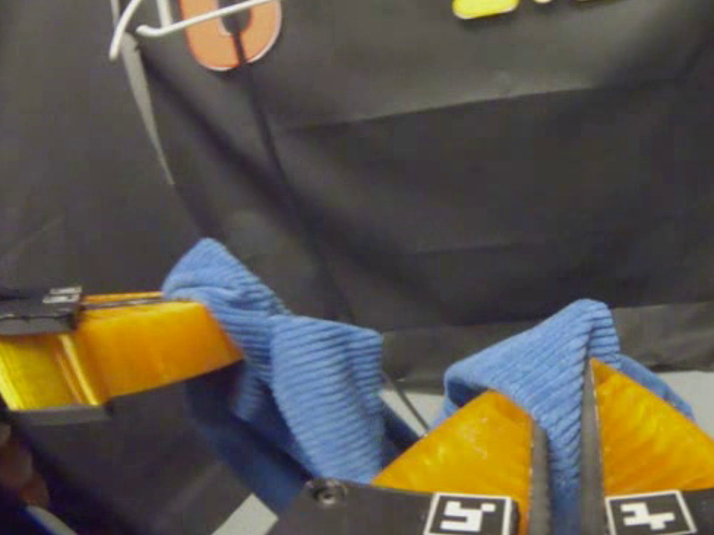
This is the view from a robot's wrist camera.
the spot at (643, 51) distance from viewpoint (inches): 23.0
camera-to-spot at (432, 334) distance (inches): 48.1
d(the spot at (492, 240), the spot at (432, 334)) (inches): 15.0
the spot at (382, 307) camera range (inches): 48.2
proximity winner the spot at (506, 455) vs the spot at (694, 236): spot at (506, 455)
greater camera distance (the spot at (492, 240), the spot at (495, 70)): spot at (492, 240)
